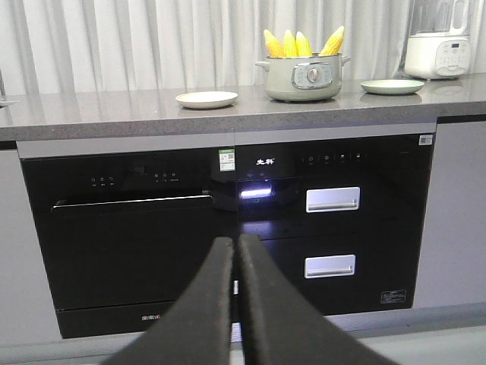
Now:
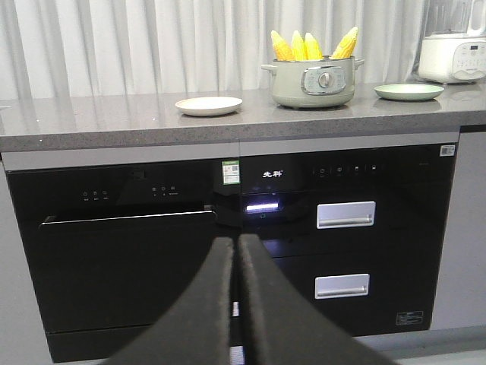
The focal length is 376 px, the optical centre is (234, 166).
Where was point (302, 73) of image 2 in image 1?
[292, 69]
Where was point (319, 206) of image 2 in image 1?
[308, 191]
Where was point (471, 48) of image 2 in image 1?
[452, 46]
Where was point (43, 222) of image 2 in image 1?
[54, 205]
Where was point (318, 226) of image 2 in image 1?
[307, 211]
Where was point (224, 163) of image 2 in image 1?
[220, 152]
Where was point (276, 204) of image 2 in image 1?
[269, 190]
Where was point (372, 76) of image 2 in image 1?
[361, 73]
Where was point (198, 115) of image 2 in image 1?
[197, 107]
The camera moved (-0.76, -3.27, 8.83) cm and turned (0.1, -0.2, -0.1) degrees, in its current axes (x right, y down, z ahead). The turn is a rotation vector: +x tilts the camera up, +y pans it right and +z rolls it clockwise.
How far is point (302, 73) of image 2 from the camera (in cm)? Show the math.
Match in image 1: (292, 69)
Lens distortion: small
Corrected for the turn = (292, 69) rotated by (-0.1, 0.2, 0.1) degrees = (293, 70)
Parallax in x = 293 − 302 = -9 px, too small to triangulate
Estimated depth ≈ 101.8 cm
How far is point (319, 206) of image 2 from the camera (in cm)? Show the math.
Match in image 1: (308, 191)
Lens distortion: small
Corrected for the turn = (308, 191) rotated by (-0.1, 0.2, 0.1) degrees = (309, 192)
Parallax in y = 192 − 206 = -14 px
Pixels from centre = 192 − 166 = 26 px
Depth = (focal length × move down − pixels from centre × move ahead) / parallax = (376 × (-3.27) − 26 × 8.83) / (-14) = (-1229.52 − 229.58) / (-14) = -1459.1 / (-14) = 104.2 cm
